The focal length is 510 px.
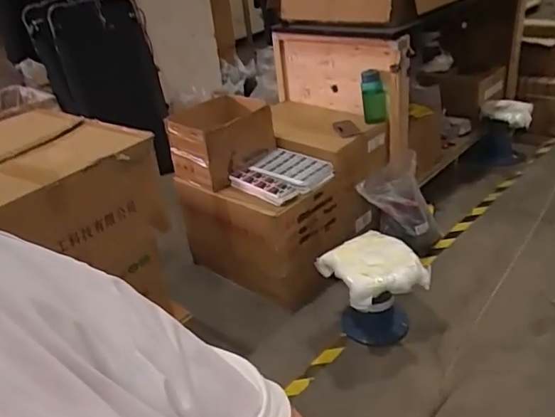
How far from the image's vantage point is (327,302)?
2007 millimetres

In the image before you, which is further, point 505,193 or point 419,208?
point 505,193

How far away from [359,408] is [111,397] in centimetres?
149.3

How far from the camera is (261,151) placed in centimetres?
205.7

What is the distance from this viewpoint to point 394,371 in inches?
66.07

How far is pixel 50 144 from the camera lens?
144.3 cm

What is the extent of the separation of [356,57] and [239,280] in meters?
1.03

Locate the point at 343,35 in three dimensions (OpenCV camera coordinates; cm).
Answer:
(26.9, -70.4, 207.5)

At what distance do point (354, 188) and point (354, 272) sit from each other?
0.52m

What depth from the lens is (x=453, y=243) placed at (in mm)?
2345

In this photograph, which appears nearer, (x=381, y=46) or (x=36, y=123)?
(x=36, y=123)

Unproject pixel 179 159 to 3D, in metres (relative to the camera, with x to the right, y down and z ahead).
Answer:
(-0.387, -0.195, 2.016)

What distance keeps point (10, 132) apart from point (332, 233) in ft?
3.98

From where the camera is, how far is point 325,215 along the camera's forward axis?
1995mm

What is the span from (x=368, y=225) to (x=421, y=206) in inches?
9.40

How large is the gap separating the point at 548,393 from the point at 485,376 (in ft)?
0.60

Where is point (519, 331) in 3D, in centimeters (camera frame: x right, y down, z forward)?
(84.4, 42.7, 177.5)

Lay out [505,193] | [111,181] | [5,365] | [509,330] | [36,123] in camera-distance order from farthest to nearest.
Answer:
[505,193] > [509,330] > [36,123] > [111,181] > [5,365]

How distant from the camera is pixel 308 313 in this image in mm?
2009

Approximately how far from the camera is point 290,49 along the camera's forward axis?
2368mm

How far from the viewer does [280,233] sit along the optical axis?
1.77 m

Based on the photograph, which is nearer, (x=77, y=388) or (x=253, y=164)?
(x=77, y=388)

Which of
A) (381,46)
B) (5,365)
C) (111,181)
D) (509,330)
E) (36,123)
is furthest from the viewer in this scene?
(381,46)
